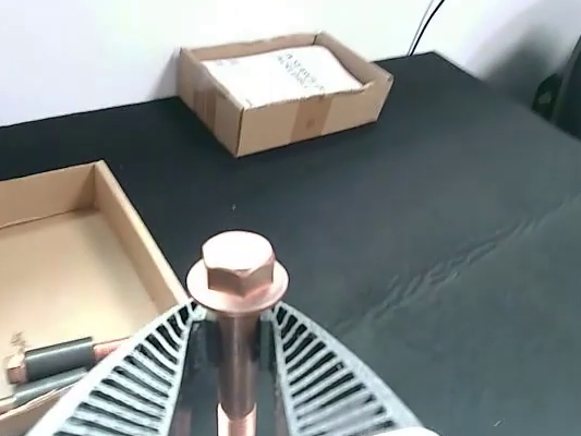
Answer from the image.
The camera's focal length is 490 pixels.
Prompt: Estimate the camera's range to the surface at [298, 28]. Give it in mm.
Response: About 589mm

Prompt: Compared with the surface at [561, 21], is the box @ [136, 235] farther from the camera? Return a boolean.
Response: False

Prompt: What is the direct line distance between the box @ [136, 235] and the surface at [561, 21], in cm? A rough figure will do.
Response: About 98cm

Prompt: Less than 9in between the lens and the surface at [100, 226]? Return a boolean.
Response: False

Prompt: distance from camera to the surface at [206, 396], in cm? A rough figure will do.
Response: About 29cm

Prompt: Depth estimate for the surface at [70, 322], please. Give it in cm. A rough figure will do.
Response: About 30cm

